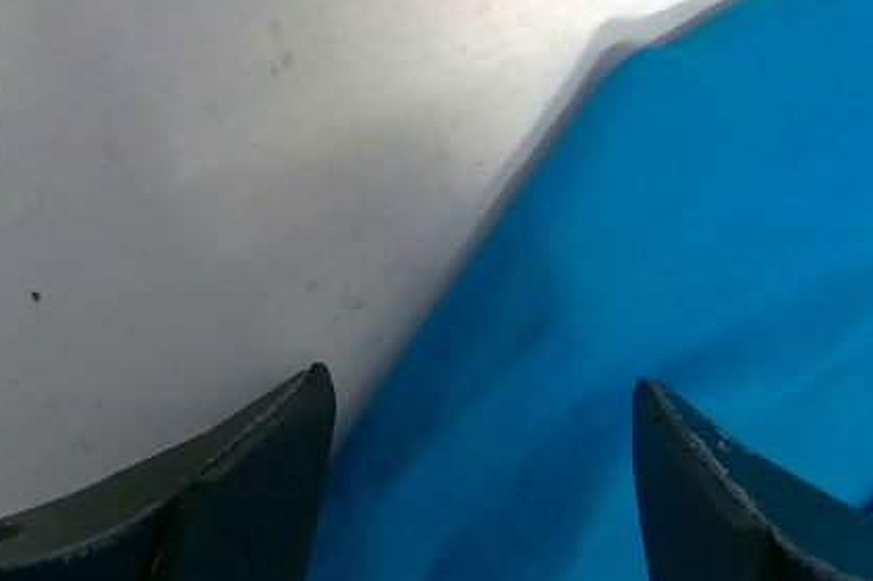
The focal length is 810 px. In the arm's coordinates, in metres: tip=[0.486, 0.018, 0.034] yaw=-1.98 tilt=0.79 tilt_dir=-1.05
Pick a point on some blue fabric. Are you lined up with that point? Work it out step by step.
Blue fabric: at (869, 210)
Spot straight below the gripper: (435, 362)
Offset right in the picture ≈ 0.132 m
Offset up in the picture ≈ 0.021 m
Picture right, in the arm's axes = (cos(yaw), sin(yaw)) = (cos(-1.98), sin(-1.98)) = (-0.398, -0.917)
Picture up, in the arm's axes = (-sin(yaw), cos(yaw)) = (0.917, -0.398)
Move = offset right * picture right + offset up * picture up = 0.132 * (-0.398, -0.917) + 0.021 * (0.917, -0.398) = (-0.033, -0.129) m
New position = tip + move = (0.486, 0.018) + (-0.033, -0.129) = (0.453, -0.111) m
Distance to move = sqrt((-0.033)^2 + (-0.129)^2) = 0.133 m
Lined up (within 0.02 m)? 0.133 >= 0.02, so no
